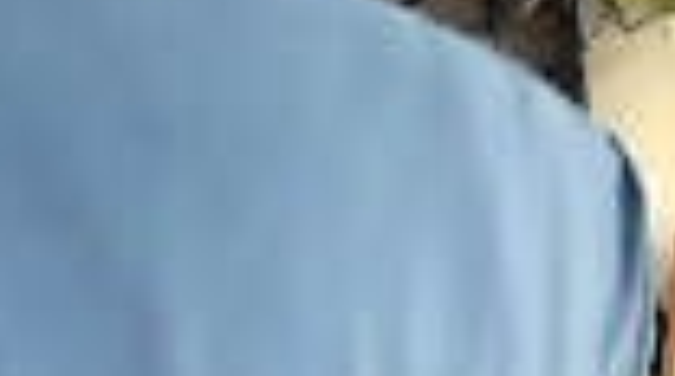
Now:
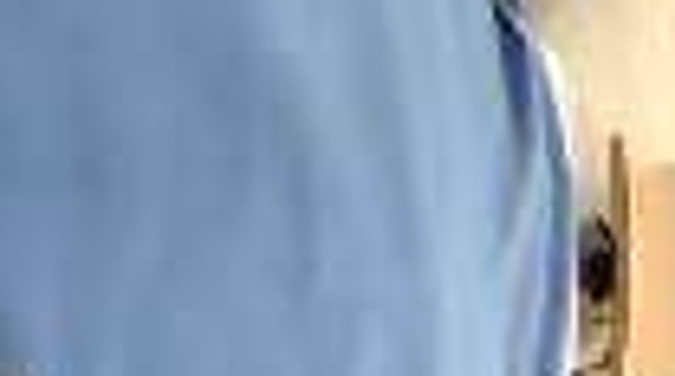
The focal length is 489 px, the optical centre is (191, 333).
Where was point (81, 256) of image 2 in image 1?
out of view
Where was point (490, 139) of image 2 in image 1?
[603, 288]
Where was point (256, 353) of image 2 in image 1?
out of view
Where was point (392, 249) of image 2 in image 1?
out of view
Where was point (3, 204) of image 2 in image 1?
out of view
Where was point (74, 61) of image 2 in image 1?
[395, 312]
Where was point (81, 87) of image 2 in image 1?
[397, 334]
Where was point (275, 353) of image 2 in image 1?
out of view
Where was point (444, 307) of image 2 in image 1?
out of view
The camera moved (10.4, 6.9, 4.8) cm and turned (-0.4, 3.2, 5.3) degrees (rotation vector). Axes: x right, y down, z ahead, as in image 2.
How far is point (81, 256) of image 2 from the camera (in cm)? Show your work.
Same point in image 1: out of view, so can't triangulate
Depth ≈ 14.7 cm
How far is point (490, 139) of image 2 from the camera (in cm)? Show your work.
Same point in image 1: (603, 288)
Lens distortion: too large to triangulate
Depth ≈ 27.4 cm
